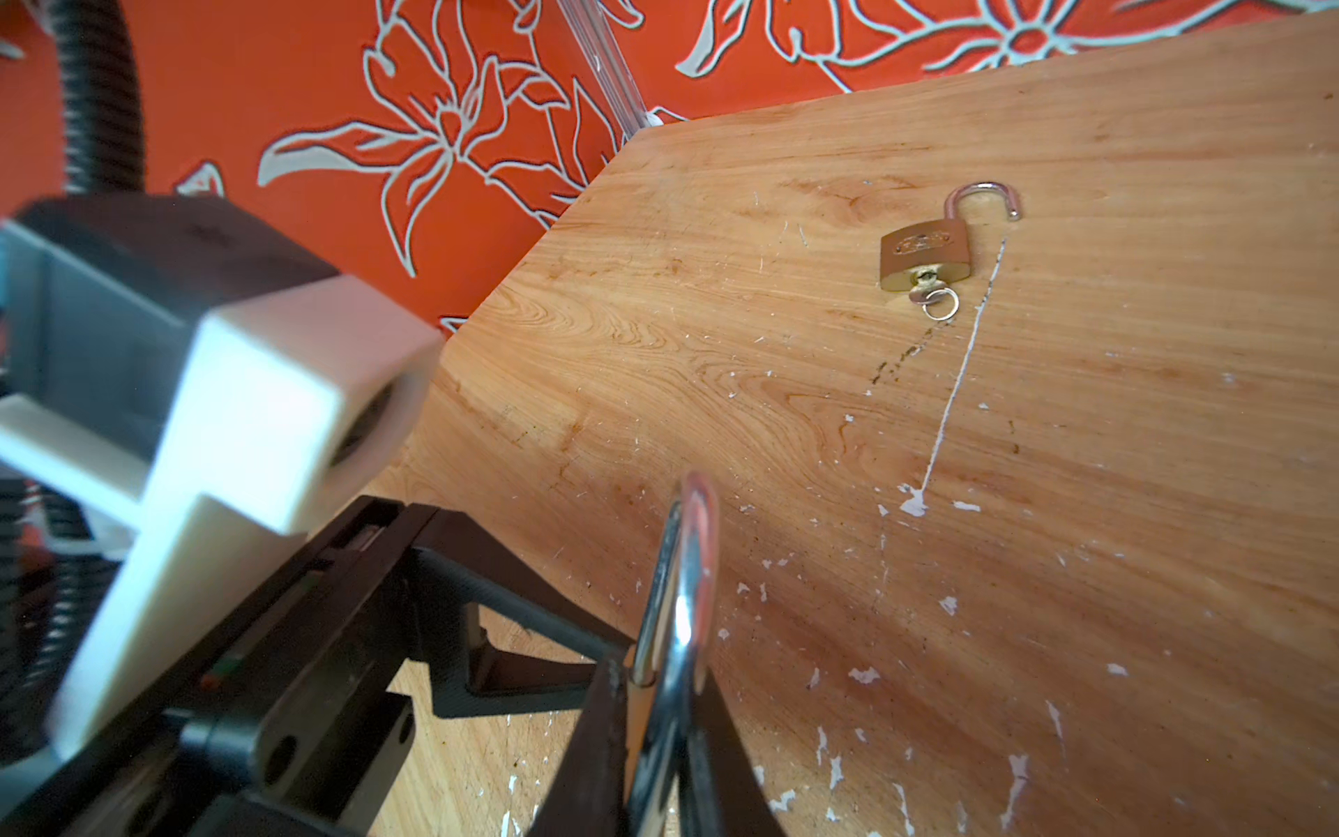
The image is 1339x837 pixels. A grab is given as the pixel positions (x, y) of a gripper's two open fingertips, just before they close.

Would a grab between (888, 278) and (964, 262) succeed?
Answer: No

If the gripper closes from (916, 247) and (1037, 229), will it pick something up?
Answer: No

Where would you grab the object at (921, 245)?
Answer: [[865, 281], [992, 258]]

